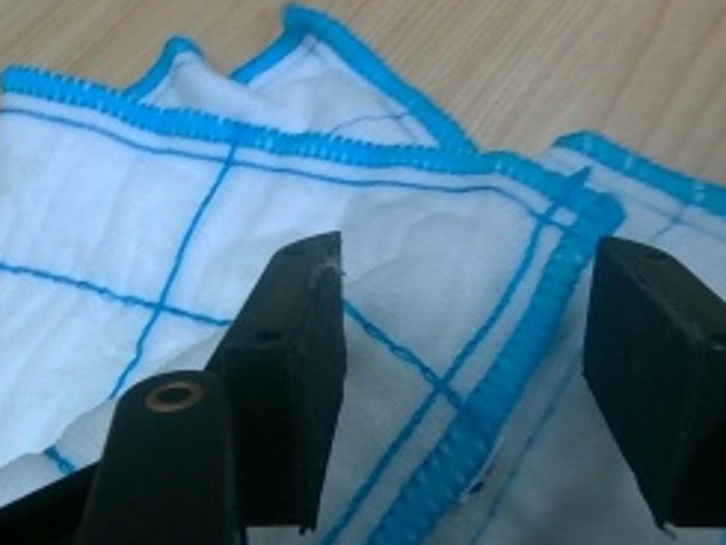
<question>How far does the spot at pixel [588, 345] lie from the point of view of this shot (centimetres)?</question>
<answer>9.3 cm.</answer>
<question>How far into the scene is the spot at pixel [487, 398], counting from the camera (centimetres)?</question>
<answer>9.9 cm.</answer>
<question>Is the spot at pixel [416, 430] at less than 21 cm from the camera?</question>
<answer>Yes.</answer>
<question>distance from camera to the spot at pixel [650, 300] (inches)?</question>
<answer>3.0 in.</answer>
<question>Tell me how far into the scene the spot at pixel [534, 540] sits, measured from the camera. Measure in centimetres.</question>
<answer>9.2 cm.</answer>
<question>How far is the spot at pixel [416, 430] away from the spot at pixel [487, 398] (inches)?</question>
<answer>0.5 in.</answer>
